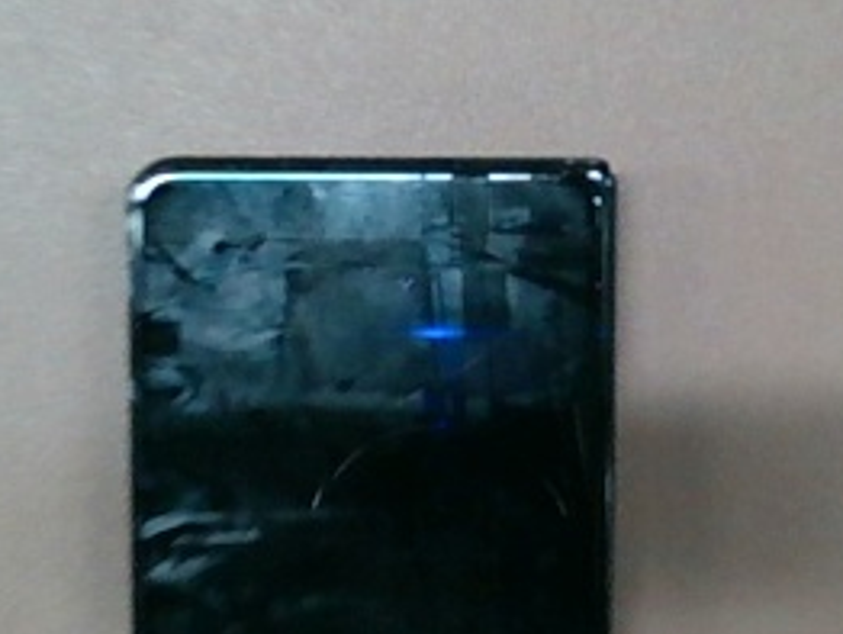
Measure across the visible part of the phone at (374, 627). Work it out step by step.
Physical span: about 7.0 cm
Edges: (133, 627), (609, 627)
Span in pixels = 609 - 133 = 476 px
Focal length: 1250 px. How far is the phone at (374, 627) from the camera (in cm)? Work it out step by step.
Distance = focal length * physical span / span in pixels = 1250 * 7.0 / 476 = 18.4 cm
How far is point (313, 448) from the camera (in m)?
0.180
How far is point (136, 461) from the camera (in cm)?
17.9
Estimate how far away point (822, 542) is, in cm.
19.5
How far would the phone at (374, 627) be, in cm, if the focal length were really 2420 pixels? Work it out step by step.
Distance = focal length * physical span / span in pixels = 2420 * 7.0 / 476 = 35.6 cm
